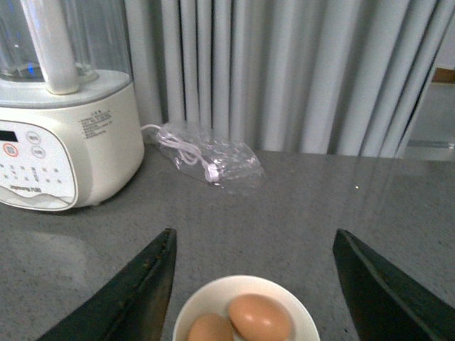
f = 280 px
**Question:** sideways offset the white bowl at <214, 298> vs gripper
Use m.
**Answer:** left 0.021 m

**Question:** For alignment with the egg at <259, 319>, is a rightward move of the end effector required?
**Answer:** yes

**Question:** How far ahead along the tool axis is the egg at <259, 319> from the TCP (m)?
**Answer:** 0.074 m

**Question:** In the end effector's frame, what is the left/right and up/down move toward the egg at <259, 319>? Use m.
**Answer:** right 0.020 m, down 0.165 m

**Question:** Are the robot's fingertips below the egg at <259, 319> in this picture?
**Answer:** no

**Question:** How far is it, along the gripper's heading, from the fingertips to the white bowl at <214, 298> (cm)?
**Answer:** 9.7 cm

